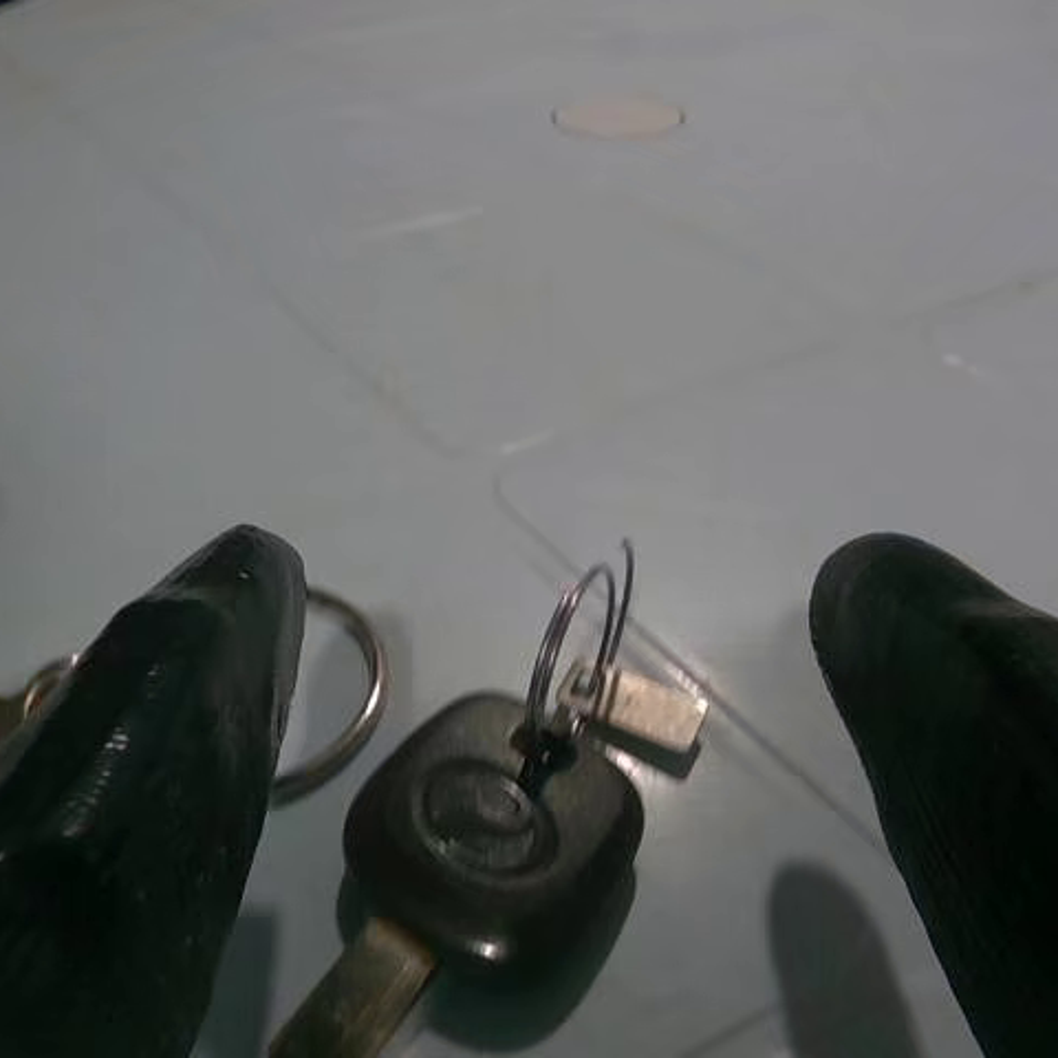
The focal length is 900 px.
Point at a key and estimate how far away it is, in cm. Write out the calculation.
Position in the image: (490, 847)
Edge pixels: (345, 846), (532, 967)
Size in the image = √((532 − 345)² + (967 − 846)²) = 223 px
True size ≈ 2.7 cm
Distance = focal length × true size ÷ size in the image = 900 × 2.7 ÷ 223 = 10.9 cm
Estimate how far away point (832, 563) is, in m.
0.101
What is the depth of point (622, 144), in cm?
31.7
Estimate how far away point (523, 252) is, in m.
0.254
